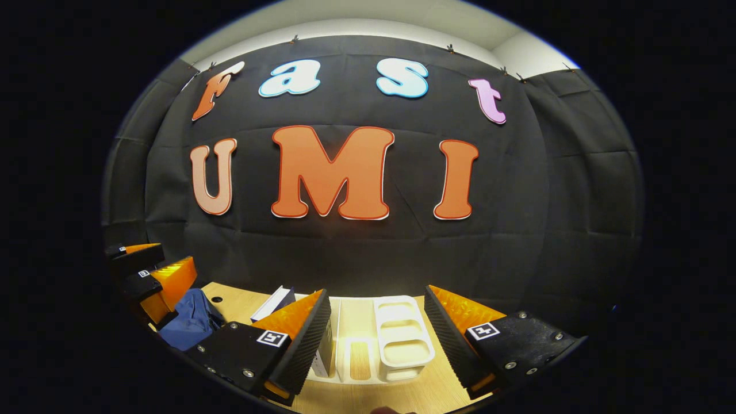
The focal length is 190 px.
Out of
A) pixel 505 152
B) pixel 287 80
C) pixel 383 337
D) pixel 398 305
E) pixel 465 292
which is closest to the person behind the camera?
pixel 383 337

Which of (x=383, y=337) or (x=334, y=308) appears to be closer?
(x=383, y=337)

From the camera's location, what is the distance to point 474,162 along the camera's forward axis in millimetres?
548

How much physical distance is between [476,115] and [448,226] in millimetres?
488

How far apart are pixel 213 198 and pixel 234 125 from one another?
308 mm

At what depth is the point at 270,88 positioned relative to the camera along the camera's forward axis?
0.45m

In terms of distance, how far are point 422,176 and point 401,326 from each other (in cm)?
46.3

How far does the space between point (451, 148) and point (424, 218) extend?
274 millimetres

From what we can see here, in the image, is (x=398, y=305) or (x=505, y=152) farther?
(x=505, y=152)

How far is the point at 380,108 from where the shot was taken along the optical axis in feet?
1.63

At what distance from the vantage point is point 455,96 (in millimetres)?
505

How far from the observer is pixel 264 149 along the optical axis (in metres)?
0.48

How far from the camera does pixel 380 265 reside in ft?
1.99

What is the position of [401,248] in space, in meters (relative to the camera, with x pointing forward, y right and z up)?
(0.590, 0.105, -0.138)

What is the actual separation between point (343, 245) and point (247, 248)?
36.6 centimetres

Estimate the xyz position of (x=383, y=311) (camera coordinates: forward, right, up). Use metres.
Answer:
(0.357, 0.030, -0.254)

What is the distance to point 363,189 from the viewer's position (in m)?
0.53

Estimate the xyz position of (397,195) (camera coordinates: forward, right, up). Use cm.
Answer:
(54.6, 8.2, 5.4)

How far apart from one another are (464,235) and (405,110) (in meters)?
0.52

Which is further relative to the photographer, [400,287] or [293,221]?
[400,287]

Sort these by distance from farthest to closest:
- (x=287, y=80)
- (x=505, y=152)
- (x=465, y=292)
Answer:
(x=465, y=292)
(x=505, y=152)
(x=287, y=80)

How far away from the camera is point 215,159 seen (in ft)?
1.54

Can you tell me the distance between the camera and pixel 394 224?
22.31 inches
